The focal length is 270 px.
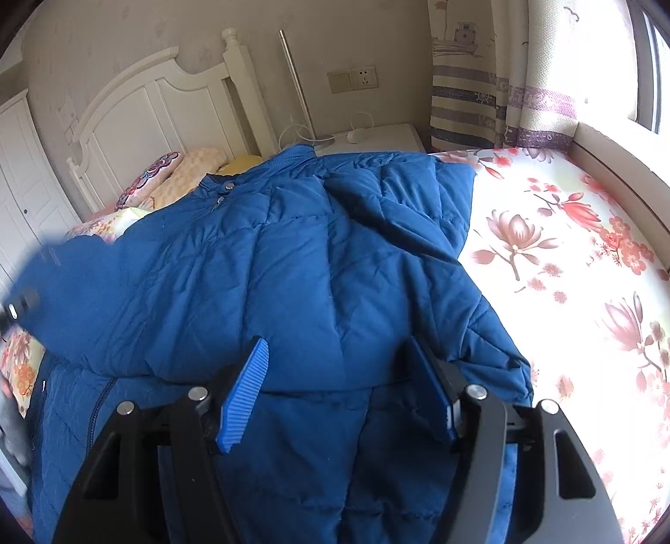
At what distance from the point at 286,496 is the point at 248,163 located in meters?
0.99

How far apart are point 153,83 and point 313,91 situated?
0.72m

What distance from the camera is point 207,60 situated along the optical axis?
678 mm

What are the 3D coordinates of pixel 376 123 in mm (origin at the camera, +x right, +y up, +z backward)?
(150, 540, -856)

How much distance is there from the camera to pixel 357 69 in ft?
2.36

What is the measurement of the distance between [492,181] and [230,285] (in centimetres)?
25.6

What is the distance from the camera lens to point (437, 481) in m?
0.07

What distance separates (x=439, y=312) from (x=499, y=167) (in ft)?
0.78

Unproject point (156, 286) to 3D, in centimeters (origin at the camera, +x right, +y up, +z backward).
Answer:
(-13.4, -1.1, -16.8)

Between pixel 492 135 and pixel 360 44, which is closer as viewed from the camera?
pixel 492 135

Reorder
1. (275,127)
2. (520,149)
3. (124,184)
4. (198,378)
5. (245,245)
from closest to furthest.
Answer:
(198,378) → (245,245) → (520,149) → (275,127) → (124,184)

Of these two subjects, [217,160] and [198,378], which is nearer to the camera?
[198,378]

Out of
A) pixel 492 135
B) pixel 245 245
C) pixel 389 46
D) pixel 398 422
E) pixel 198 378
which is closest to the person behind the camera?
pixel 398 422

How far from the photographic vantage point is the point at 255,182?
0.918 feet

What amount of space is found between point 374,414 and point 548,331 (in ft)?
0.36

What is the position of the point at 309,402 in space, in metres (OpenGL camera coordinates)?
(-0.011, -0.056, -0.104)

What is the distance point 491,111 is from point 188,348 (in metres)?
0.70

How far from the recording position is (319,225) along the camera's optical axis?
165 mm

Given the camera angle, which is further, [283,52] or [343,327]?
[283,52]

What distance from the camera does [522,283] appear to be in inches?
5.60

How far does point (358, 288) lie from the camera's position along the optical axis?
125 mm

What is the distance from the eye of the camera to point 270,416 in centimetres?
10.1

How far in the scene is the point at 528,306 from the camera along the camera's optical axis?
0.13 meters
